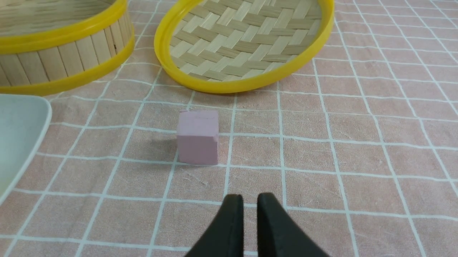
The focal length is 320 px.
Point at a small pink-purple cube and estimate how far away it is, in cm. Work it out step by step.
Pixel: (198, 137)
Opposite edges: (197, 110), (197, 164)
Apparent size = 164 - 110 = 54 px
Real size ≈ 4.7 cm
Distance from the camera = focal length * real size / apparent size = 320 * 4.7 / 54 = 27.9 cm
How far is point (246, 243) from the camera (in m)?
0.229
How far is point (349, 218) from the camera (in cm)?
24.5
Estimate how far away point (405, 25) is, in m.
0.492
